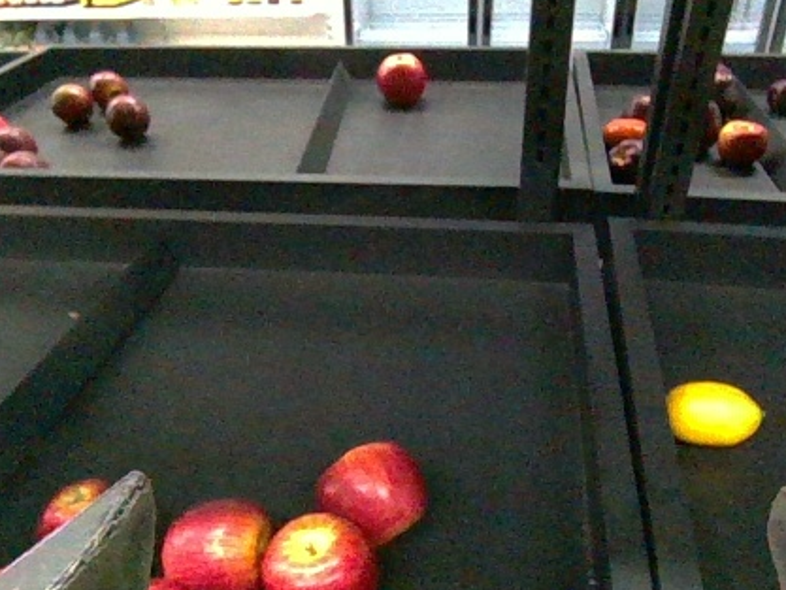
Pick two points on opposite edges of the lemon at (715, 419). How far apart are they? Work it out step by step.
Actual span ≈ 5.8 cm
Opposite edges: (715, 381), (715, 445)
Apparent span = 445 − 381 = 64 px
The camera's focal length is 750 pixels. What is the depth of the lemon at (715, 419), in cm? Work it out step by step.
Distance from the camera = focal length × actual span / apparent span = 750 × 5.8 / 64 = 68.0 cm
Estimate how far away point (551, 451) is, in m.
0.679
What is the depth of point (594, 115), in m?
1.236
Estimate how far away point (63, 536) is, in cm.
8.4
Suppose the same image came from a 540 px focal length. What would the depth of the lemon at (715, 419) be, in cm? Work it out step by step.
Distance from the camera = focal length × actual span / apparent span = 540 × 5.8 / 64 = 48.9 cm
